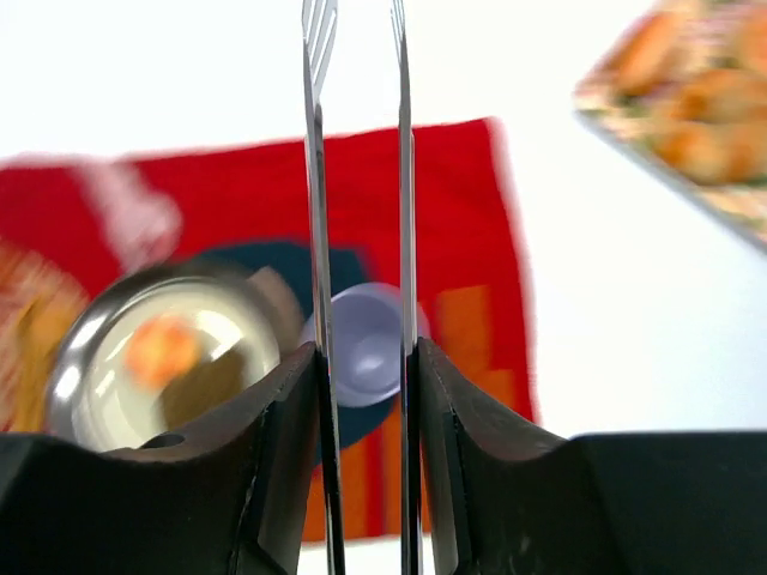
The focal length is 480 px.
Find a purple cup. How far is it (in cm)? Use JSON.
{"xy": [366, 324], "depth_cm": 32.8}
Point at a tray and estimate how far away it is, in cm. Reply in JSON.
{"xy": [675, 107], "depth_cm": 43.4}
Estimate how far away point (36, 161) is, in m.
0.500
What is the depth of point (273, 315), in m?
0.413
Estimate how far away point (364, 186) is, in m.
0.453
